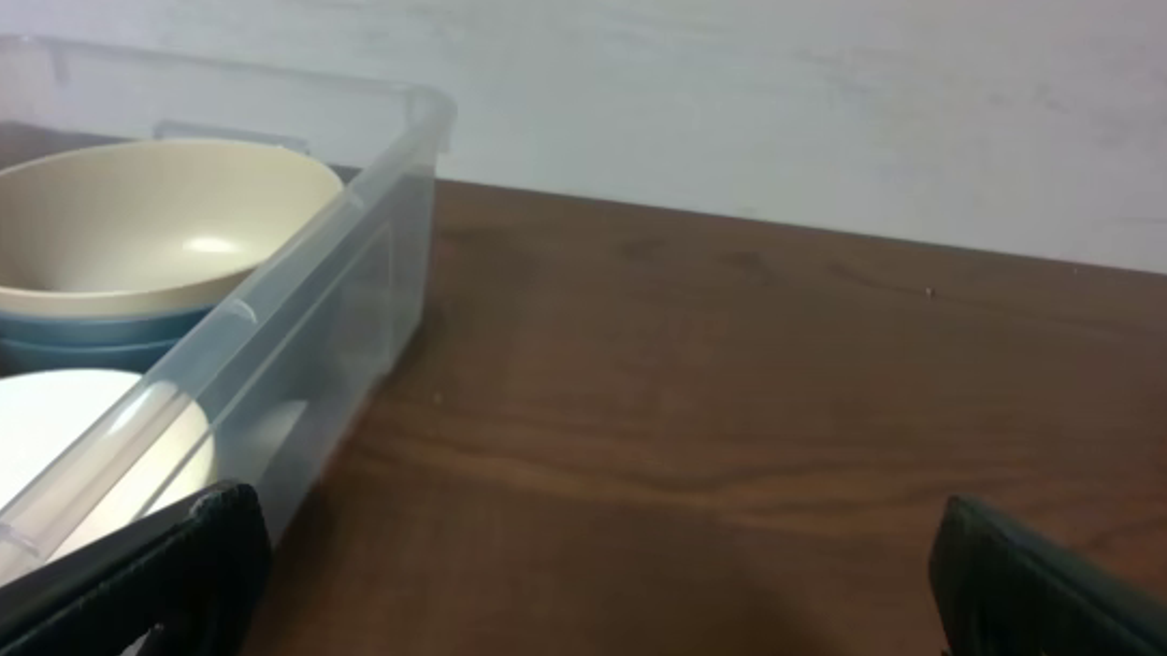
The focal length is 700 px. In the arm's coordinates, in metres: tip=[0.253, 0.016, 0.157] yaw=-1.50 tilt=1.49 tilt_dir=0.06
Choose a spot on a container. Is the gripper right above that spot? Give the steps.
Container: pixel (282, 360)
Going straight down, the gripper lands: below the picture
Gap right in the picture: about -0.098 m
Gap up in the picture: about 0.122 m
Picture right, in the arm's axes = (cos(yaw), sin(yaw)) = (cos(-1.50), sin(-1.50)) = (0.071, -0.997)
Picture up, in the arm's axes = (-sin(yaw), cos(yaw)) = (0.997, 0.071)
Move = gap right * picture right + gap up * picture up = -0.098 * (0.071, -0.997) + 0.122 * (0.997, 0.071) = (0.115, 0.106) m
Target = tip + move = (0.253, 0.016) + (0.115, 0.106) = (0.368, 0.122) m
Distance to move = sqrt(0.115^2 + 0.106^2) = 0.156 m
Lined up (within 0.02 m)? 0.156 >= 0.02, so no
